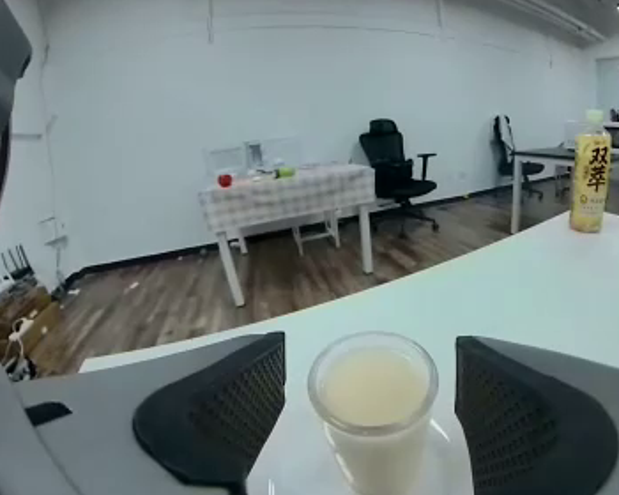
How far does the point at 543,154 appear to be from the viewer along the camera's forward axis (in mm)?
1427

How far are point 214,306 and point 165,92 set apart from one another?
1.893 meters

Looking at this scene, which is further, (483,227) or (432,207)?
(432,207)

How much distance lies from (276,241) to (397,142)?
5.169 ft

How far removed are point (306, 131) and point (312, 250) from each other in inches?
44.62

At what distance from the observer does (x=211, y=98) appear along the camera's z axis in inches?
85.29

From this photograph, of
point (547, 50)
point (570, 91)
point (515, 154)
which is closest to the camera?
point (515, 154)

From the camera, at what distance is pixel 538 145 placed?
2971mm

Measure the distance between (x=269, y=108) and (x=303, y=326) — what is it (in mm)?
2447

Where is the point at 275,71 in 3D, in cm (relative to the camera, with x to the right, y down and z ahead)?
(-37.6, -159.8, 216.5)

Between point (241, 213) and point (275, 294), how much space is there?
59.5cm

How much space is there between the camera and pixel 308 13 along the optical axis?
78.21 inches

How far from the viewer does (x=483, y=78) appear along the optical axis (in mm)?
2464

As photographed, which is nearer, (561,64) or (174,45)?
(174,45)

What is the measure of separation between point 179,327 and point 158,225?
1.303 meters

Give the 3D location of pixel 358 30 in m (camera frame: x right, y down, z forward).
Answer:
(0.405, -2.154, 2.109)

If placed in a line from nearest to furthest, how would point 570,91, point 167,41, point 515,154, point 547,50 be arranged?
point 515,154 → point 167,41 → point 547,50 → point 570,91

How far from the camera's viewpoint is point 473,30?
2.217m

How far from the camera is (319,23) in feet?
6.696

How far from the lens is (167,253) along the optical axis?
8.426 feet

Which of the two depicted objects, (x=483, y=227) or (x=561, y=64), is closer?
(x=483, y=227)

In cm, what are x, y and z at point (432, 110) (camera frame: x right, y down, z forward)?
(135.6, -154.2, 253.2)

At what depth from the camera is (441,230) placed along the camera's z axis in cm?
228.3
